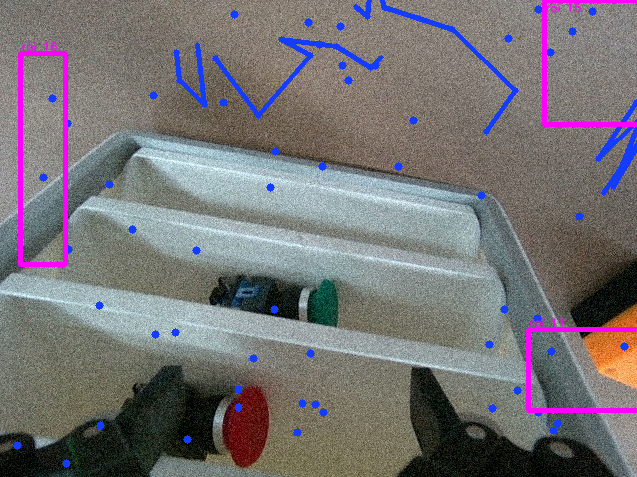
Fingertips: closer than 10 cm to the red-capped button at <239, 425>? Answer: yes
